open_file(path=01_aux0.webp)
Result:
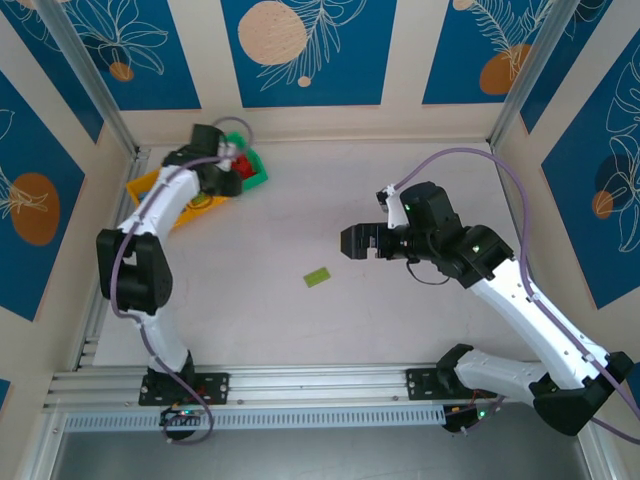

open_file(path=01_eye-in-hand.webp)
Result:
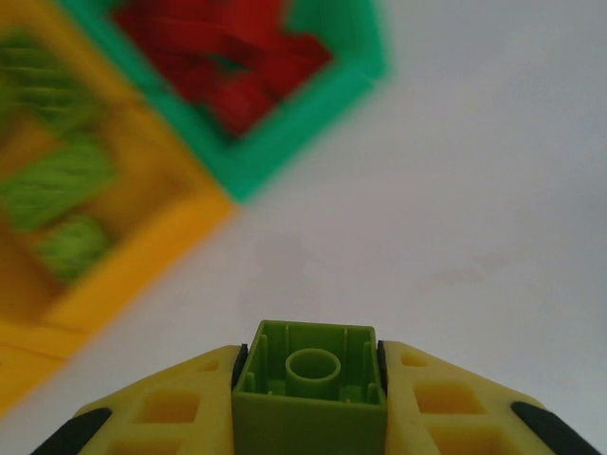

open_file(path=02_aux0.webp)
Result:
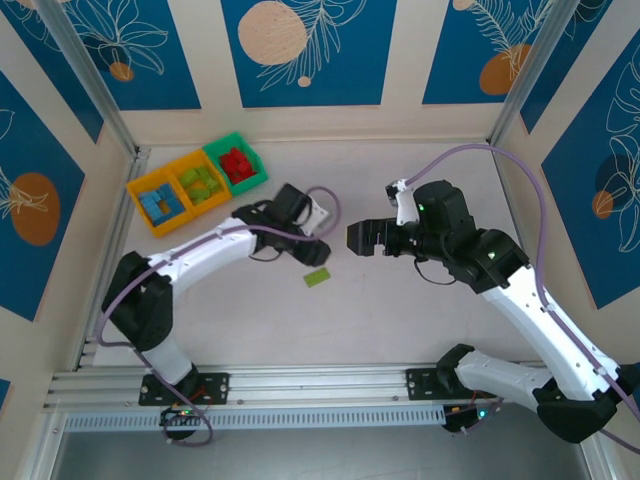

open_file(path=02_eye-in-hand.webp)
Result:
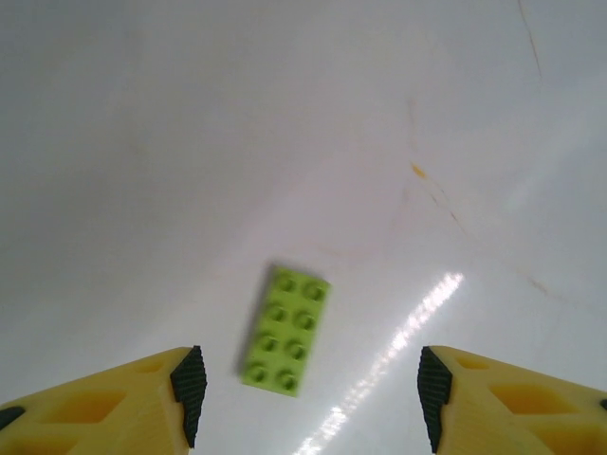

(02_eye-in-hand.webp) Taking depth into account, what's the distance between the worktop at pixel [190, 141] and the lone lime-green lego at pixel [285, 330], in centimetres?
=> Roughly 11.5 cm
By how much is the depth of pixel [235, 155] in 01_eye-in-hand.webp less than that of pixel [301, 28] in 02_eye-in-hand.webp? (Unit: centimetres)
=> 3.4 cm
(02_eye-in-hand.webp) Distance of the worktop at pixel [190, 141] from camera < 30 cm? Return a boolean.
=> True
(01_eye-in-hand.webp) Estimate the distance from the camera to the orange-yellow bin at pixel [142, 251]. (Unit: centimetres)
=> Roughly 18.9 cm
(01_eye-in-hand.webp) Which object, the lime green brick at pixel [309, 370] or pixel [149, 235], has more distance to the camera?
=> Pixel [149, 235]
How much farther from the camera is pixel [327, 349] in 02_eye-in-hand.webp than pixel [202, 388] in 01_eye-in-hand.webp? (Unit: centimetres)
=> 14.1 cm
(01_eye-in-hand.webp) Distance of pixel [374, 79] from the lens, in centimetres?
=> Roughly 21.6 cm
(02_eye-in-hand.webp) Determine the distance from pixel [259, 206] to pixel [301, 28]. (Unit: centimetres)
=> Roughly 11.1 cm
